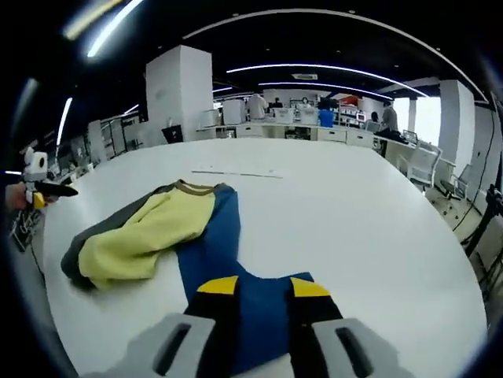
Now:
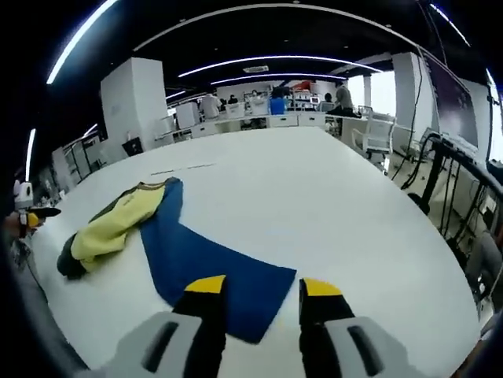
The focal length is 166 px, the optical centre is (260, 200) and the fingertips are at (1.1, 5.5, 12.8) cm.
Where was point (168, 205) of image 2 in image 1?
[220, 226]
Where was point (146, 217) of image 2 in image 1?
[189, 239]
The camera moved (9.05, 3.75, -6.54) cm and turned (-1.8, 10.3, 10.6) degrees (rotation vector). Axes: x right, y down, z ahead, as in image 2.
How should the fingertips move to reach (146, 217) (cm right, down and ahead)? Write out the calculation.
In image 1: (189, 239)
Lens distortion: significant, but it mostly cancels in the depth
With the camera's turn undone = (189, 239) rotated by (1.8, -10.3, -10.6) degrees = (160, 253)
Parallax in y = 253 - 217 = 36 px
Pixels from centre = 253 - 200 = 53 px
Depth = (focal length * move down - pixels from centre * move ahead) / parallax = (166 * 3.75 - 53 * (-6.54)) / 36 = (622.5 - (-346.62)) / 36 = 969.12 / 36 = 26.9 cm
Right of the camera ~ -22.4 cm
Down from the camera ~ 3.3 cm
From the fingertips = (right, down, depth) - fingertips = (-22.4, 3.3, 26.9) - (1.1, 5.5, 12.8) = (-23.5, -2.2, 14.1) cm
Would the fingertips close on that exact spot? no
